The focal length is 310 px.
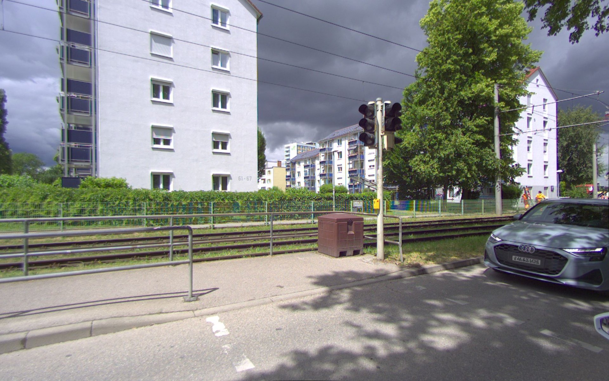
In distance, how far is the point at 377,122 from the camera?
6.32 metres

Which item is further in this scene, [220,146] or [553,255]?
[220,146]

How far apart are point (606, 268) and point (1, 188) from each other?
19.7m

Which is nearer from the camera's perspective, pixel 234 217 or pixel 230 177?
pixel 234 217

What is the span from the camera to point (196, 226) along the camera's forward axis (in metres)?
12.8

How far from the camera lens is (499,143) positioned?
2435 cm

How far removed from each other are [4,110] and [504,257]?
8504 cm

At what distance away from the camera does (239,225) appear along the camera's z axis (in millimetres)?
13390

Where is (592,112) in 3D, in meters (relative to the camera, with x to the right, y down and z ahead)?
(60.29, -16.32, 65.87)

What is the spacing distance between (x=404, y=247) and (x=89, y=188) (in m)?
12.9

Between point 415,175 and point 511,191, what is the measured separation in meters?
13.6

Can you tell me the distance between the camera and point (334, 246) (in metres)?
6.67

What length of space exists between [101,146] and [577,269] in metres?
20.6

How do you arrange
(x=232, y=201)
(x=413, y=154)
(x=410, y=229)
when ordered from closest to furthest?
1. (x=410, y=229)
2. (x=232, y=201)
3. (x=413, y=154)

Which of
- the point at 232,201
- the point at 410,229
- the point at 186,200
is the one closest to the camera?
the point at 410,229

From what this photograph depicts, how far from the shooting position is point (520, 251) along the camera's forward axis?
17.5ft

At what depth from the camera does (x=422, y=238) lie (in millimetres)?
10534

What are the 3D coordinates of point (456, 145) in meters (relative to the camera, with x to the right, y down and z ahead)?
(11.04, -3.33, 23.07)

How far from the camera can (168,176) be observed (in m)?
19.7

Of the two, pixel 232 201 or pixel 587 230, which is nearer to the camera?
pixel 587 230

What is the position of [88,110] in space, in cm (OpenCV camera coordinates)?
(-1282, -463, 1829)

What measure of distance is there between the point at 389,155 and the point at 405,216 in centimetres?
823

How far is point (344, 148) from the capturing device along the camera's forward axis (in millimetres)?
66683
